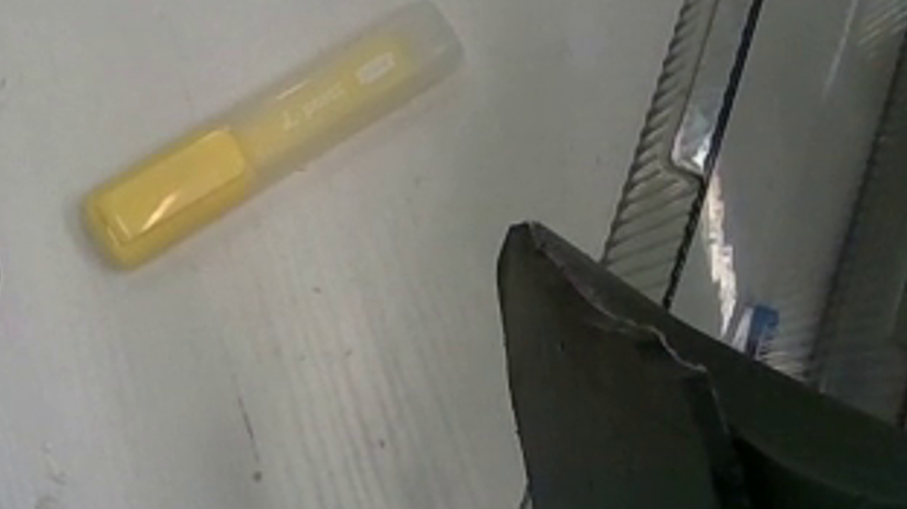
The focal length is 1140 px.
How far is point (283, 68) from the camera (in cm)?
33.4
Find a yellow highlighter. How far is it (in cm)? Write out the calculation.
Location: (353, 85)
Endpoints: (94, 240), (448, 28)
Size in the image = √((448 − 94)² + (240 − 28)²) = 413 px
True size ≈ 12.0 cm
Depth = focal length × true size ÷ size in the image = 1140 × 12.0 ÷ 413 = 33.1 cm
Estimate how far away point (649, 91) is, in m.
0.343
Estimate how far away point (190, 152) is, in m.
0.309
